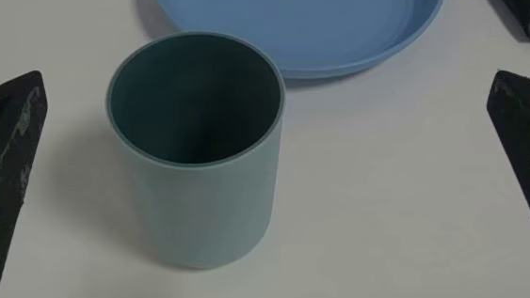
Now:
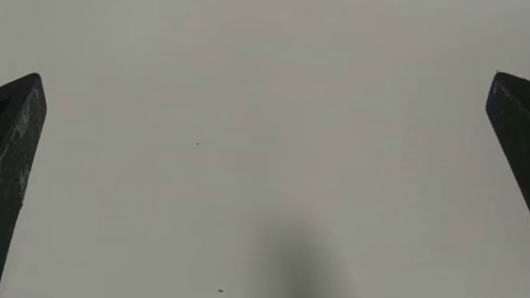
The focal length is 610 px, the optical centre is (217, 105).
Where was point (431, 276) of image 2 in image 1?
out of view
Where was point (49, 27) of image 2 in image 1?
out of view
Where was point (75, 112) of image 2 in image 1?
out of view
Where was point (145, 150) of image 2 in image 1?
out of view
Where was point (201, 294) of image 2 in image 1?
out of view
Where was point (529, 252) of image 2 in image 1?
out of view
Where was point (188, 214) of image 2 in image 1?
out of view
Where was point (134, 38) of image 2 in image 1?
out of view
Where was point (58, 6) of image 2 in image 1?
[32, 286]
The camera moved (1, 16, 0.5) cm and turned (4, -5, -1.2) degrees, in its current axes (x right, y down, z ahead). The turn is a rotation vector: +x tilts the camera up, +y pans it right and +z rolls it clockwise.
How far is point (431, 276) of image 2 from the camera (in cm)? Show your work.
Same point in image 1: out of view, so can't triangulate
Estimated depth ≈ 18.4 cm
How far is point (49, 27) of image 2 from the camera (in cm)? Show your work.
Same point in image 1: out of view, so can't triangulate
Estimated depth ≈ 28.9 cm
